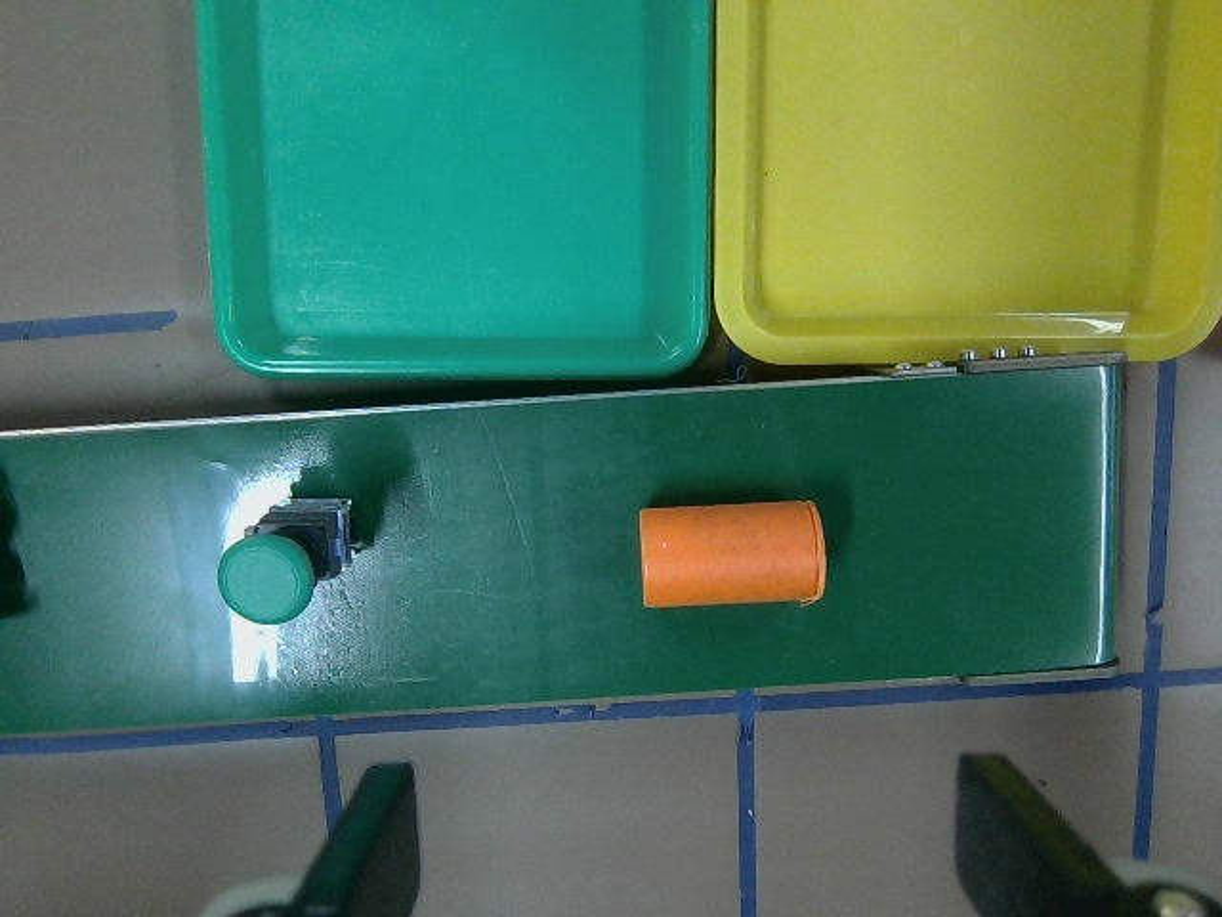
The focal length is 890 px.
**If the picture were rotated 90 degrees clockwise, would the orange cylinder @ (745, 553) appear above or below the green button @ (264, 574)?**
Below.

**If this photo were mirrored side-to-side, on which side of centre would the green button @ (264, 574) be: right or left?**
Right.

